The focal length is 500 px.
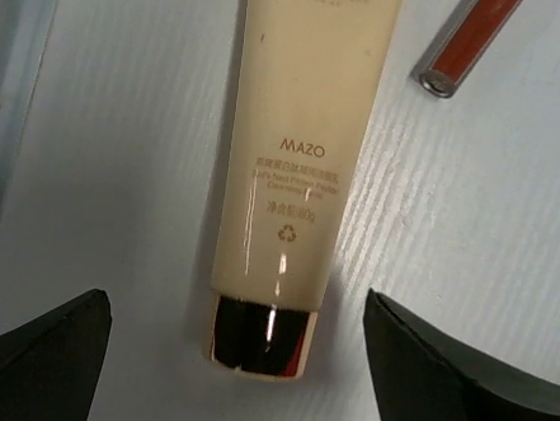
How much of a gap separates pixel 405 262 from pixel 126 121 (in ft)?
0.342

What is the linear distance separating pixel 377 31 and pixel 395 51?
1.4 cm

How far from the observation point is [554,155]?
174mm

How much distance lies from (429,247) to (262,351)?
72mm

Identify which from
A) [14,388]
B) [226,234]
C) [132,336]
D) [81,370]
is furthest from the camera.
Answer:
[132,336]

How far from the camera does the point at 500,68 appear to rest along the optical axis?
171 millimetres

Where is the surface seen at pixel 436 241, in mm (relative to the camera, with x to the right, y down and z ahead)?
(53, 11, 172)

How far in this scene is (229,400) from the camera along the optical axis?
0.168 m

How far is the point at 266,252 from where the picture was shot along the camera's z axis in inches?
5.37

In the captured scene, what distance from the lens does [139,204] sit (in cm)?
16.2

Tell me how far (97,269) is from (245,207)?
59mm

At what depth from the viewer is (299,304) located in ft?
0.451

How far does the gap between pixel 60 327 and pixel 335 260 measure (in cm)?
9.2

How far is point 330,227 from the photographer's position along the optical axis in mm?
143

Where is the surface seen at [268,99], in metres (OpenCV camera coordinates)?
(-0.003, -0.031, 0.144)

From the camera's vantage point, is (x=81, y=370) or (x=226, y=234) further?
(x=226, y=234)

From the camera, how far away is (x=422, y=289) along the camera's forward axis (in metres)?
0.173

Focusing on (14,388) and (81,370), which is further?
(81,370)

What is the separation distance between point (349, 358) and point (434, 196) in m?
0.062

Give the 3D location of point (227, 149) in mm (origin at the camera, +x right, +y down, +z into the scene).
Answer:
(-17, -20, 165)

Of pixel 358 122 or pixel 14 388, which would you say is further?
pixel 358 122

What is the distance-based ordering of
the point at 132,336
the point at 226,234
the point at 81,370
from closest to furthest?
1. the point at 81,370
2. the point at 226,234
3. the point at 132,336

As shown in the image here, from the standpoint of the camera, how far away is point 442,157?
0.171 m
